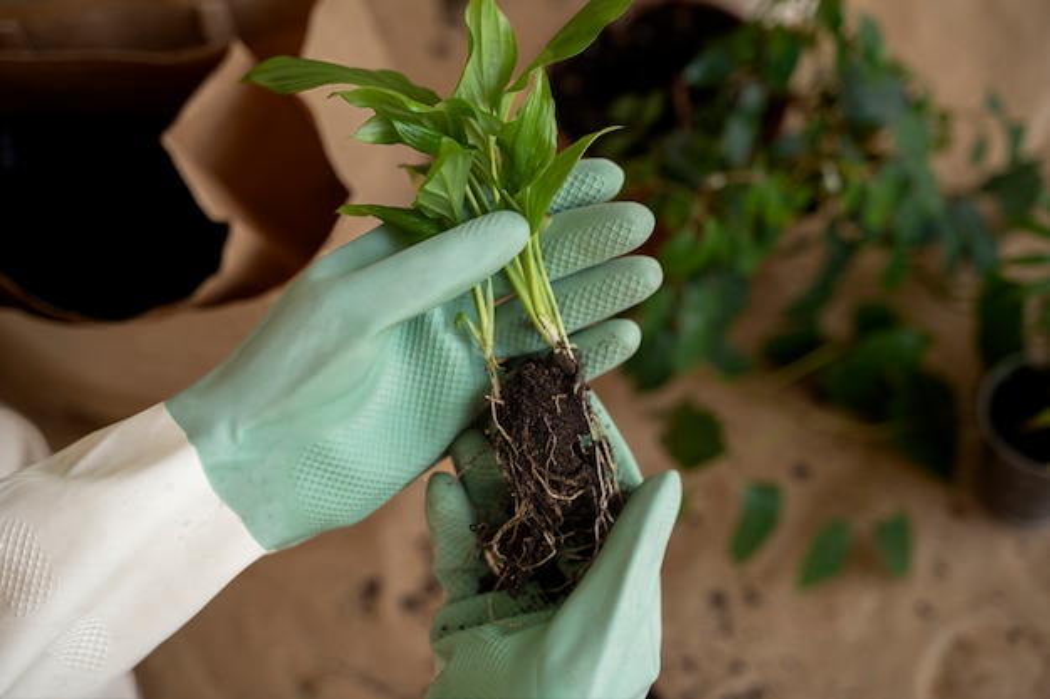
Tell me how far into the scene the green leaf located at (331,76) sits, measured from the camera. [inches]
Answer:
Approx. 19.5 inches
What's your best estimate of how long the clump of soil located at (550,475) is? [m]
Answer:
Approx. 0.091 metres
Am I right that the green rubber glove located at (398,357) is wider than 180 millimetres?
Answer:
No
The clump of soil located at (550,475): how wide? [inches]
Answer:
Approx. 1.7 inches
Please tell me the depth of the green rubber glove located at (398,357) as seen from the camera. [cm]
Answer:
Approx. 55.5 centimetres
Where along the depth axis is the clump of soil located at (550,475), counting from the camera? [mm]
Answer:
Approx. 542 millimetres
